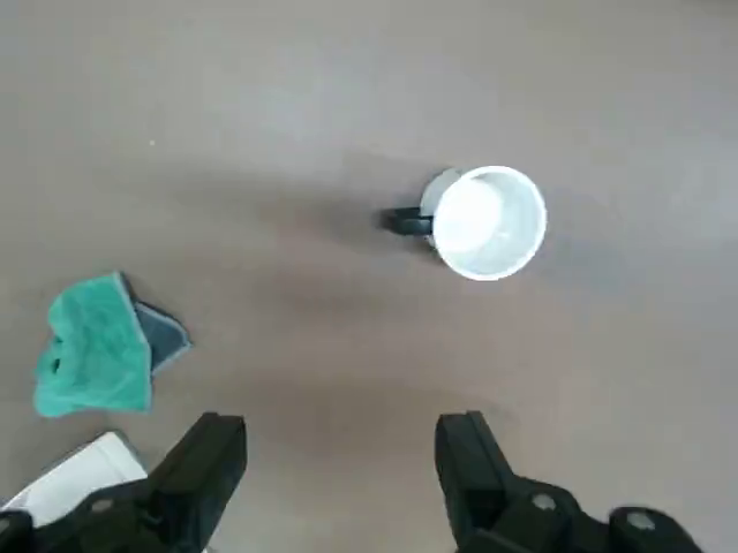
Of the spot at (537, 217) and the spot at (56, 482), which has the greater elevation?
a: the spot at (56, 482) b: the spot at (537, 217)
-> b
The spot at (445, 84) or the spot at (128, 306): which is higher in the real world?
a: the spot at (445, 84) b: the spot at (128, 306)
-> b
